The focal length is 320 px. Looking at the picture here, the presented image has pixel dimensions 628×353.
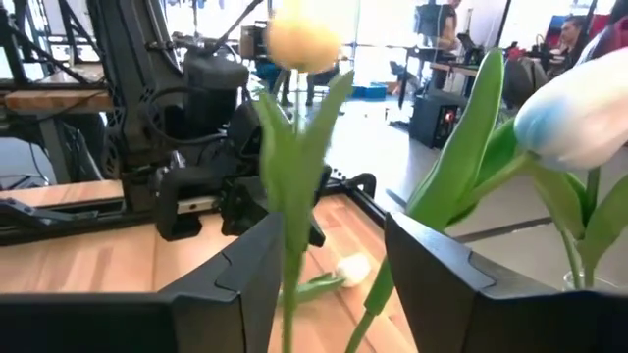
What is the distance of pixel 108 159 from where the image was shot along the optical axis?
463 mm

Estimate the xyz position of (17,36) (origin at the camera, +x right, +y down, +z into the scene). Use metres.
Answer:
(-1.213, -0.563, 1.303)

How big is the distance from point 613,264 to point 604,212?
7.518 feet

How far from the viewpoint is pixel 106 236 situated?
475 millimetres

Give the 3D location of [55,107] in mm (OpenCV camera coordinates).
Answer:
(-1019, -263, 1254)

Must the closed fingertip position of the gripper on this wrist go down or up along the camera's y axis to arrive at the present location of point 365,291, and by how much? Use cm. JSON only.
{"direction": "down", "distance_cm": 13.1}

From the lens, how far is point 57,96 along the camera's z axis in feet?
4.081

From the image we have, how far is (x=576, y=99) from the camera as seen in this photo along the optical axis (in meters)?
0.106

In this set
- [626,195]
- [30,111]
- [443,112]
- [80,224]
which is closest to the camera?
[626,195]

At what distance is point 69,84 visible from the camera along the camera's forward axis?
1.357 meters

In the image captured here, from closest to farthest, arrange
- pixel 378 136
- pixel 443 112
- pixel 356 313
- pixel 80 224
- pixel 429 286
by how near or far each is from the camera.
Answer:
pixel 429 286 < pixel 356 313 < pixel 80 224 < pixel 443 112 < pixel 378 136

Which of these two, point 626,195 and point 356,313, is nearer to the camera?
point 626,195

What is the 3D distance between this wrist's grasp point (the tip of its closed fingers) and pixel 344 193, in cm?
53.0

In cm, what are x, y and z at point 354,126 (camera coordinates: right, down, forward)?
(51.9, -58.3, 390.6)

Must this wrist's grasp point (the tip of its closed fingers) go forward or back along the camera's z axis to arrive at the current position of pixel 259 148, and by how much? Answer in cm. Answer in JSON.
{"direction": "forward", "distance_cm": 18.5}

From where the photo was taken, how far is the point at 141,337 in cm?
3.5

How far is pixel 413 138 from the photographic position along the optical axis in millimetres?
3558

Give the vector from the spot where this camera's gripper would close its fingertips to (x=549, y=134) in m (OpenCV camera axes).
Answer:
(0.073, -0.032, 0.002)

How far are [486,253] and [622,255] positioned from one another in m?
0.828

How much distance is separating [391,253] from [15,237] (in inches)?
22.35

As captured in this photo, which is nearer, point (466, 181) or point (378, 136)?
point (466, 181)

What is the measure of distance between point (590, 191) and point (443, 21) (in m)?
3.915

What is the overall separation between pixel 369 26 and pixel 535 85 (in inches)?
191.46

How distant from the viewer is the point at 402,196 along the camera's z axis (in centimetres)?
237.9

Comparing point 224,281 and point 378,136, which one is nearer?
point 224,281

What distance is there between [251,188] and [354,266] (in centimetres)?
20.2

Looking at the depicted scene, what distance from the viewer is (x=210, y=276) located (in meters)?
0.063
